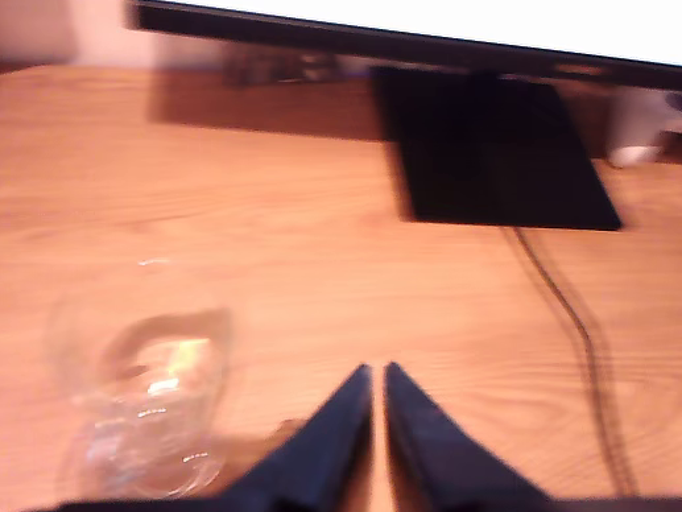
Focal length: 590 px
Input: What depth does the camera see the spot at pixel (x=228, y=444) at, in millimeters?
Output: Approx. 312 mm.
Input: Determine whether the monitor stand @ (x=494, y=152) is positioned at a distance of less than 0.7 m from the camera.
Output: Yes.
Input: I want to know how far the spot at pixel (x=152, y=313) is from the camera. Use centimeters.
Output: Approx. 35.2 cm.
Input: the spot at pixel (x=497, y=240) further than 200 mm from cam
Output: Yes.
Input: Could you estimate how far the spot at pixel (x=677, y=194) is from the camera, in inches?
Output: Approx. 20.5 in.
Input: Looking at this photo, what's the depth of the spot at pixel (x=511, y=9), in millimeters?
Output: Approx. 360 mm.
